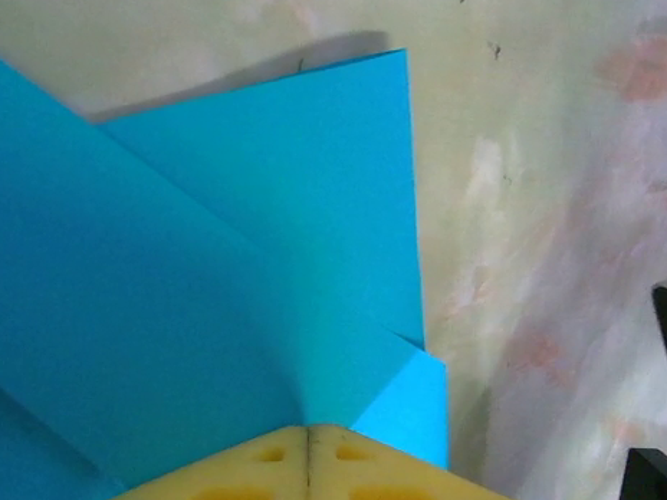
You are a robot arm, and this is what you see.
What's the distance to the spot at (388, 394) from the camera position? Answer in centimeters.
The depth is 10.3 cm.

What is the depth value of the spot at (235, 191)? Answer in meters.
0.073 m.

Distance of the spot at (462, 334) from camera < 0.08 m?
nope

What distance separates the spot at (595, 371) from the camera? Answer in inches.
The depth is 8.2 in.

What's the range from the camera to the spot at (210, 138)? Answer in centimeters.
Depth: 7.0 cm.

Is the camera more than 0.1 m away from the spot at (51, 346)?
nope

